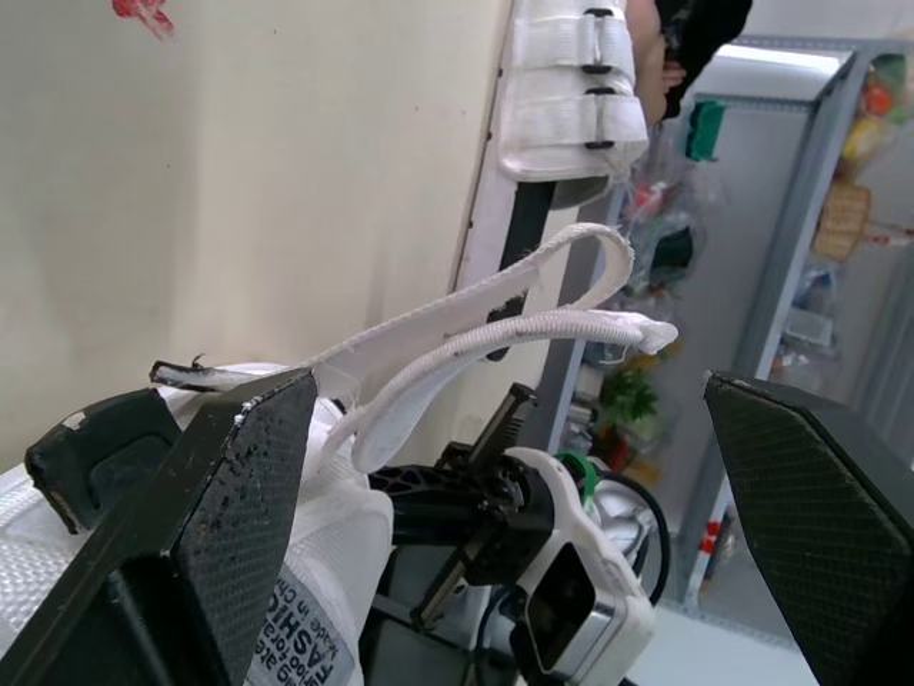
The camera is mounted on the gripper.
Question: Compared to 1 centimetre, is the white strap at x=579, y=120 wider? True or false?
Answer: true

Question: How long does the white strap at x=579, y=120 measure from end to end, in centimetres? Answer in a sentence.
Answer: At full length, the white strap at x=579, y=120 measures close to 6.5 centimetres.

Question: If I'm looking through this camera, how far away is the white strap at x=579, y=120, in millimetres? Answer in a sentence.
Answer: Along the camera's viewing axis, the white strap at x=579, y=120 is 298 millimetres out.

